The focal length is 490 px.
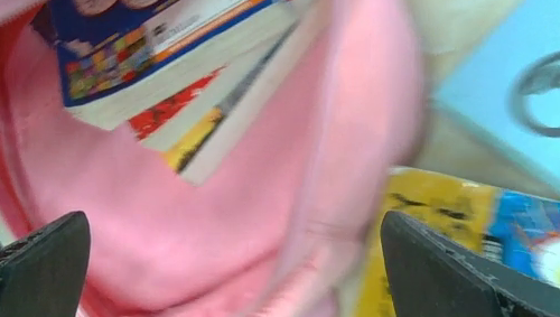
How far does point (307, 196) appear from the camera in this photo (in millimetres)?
237

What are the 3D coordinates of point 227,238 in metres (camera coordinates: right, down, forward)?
(-0.032, 0.048, 0.290)

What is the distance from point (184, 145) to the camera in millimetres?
284

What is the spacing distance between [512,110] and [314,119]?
0.106 metres

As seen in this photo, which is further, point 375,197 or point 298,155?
point 298,155

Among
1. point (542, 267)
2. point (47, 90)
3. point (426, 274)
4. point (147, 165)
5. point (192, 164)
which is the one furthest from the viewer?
point (47, 90)

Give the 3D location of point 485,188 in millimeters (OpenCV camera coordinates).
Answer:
(97, 14, 237)

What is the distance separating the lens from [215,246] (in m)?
0.291

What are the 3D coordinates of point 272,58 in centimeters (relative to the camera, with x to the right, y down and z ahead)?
(-0.5, -5.7, 27.9)

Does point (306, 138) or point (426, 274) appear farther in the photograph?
point (306, 138)

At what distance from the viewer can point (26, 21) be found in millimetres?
398

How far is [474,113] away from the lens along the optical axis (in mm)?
238

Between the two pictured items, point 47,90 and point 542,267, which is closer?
point 542,267

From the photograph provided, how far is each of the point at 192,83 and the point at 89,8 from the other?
81 mm

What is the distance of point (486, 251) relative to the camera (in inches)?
9.19

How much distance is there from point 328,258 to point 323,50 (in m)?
0.122

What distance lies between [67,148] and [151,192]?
0.305 feet

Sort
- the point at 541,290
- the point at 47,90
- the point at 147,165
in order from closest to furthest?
the point at 541,290 → the point at 147,165 → the point at 47,90

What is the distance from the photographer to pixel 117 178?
1.090 feet

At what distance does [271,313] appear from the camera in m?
0.249

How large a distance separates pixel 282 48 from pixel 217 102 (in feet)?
0.158

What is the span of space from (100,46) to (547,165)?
0.235 m

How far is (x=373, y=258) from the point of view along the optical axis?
0.831ft
